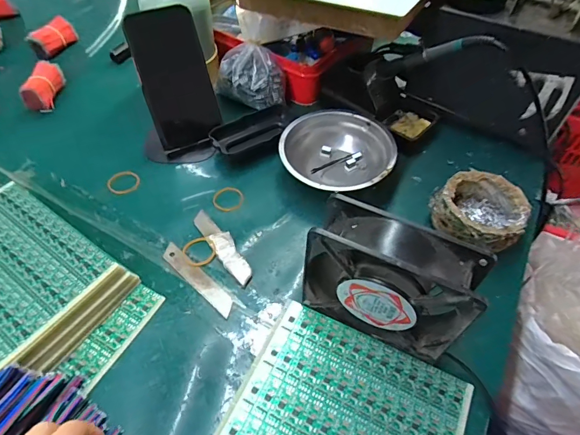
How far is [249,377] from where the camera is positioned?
31.1cm

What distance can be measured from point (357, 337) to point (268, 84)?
326mm

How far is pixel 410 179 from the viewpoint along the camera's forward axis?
1.486 feet

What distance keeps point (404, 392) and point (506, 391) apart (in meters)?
0.539

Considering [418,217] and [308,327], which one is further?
[418,217]

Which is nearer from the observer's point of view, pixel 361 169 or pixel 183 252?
pixel 183 252

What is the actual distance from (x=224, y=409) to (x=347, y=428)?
0.312 ft

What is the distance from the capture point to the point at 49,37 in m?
0.581

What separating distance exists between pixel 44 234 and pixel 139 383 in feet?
0.530

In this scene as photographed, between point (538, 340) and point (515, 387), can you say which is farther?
point (515, 387)

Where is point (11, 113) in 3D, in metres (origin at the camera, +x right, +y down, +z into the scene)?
(-0.371, -0.138, 0.510)

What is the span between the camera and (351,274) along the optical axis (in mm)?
275

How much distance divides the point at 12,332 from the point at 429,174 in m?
0.438

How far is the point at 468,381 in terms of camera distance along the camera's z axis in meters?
0.307

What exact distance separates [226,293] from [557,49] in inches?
15.95

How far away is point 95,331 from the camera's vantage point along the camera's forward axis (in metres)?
0.331

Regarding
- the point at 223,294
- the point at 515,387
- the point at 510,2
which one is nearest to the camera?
the point at 223,294

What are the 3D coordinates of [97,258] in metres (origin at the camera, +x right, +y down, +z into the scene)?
(-0.168, 0.035, 0.334)

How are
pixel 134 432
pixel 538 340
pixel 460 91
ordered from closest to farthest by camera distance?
pixel 134 432, pixel 460 91, pixel 538 340

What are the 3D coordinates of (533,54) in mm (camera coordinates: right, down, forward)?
(256, -171, 401)

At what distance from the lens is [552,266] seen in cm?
72.8

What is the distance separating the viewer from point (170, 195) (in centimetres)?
42.9

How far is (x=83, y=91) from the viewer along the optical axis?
53.9cm
